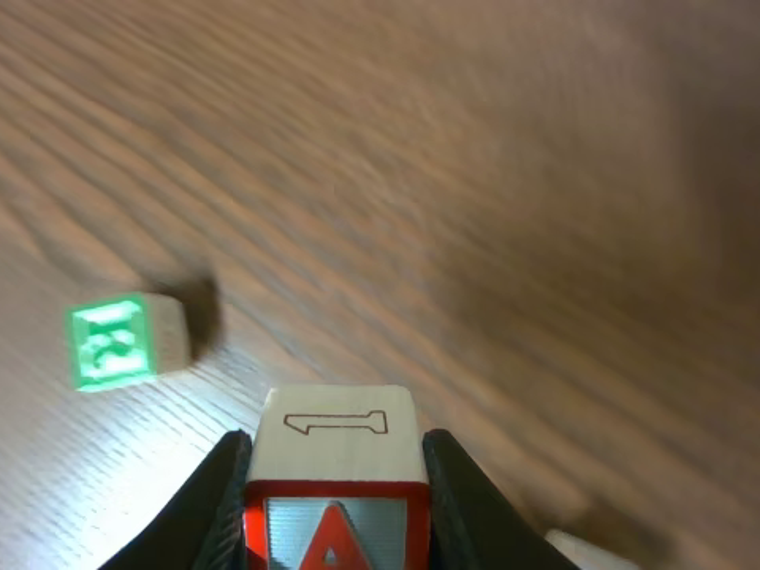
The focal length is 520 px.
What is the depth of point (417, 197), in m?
0.197
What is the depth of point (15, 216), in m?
0.220
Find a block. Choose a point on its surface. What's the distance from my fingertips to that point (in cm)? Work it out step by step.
Where the fingertips would meet: pixel (328, 471), depth ≈ 9.5 cm
Block: pixel (129, 342), depth ≈ 17.5 cm
Ahead = object depth − fingertip depth = 17.5 − 9.5 = 8.0 cm
Right of the fingertips ≈ -6.8 cm
Down from the fingertips ≈ -1.4 cm
Straight-line distance = √(ahead² + right² + down²) = √(8.0² + (-6.8)² + (-1.4)²) = 10.6 cm
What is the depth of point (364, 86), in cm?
20.4
